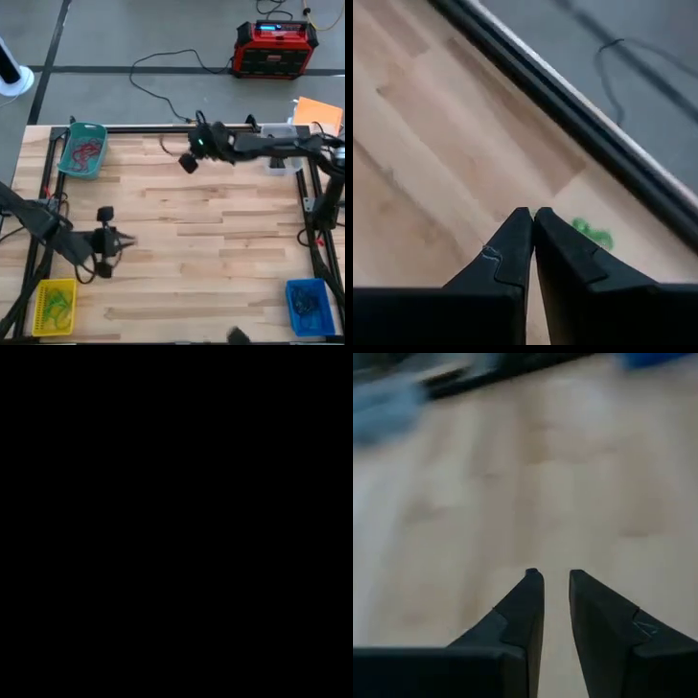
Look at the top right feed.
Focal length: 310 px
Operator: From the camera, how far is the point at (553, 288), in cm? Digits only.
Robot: 8.3
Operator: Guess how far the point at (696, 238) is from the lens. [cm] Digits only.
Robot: 23.8
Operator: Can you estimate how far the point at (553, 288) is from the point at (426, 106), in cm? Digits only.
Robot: 21.6
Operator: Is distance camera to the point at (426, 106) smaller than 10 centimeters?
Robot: no
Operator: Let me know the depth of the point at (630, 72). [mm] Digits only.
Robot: 1081
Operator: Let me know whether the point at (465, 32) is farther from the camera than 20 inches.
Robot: no
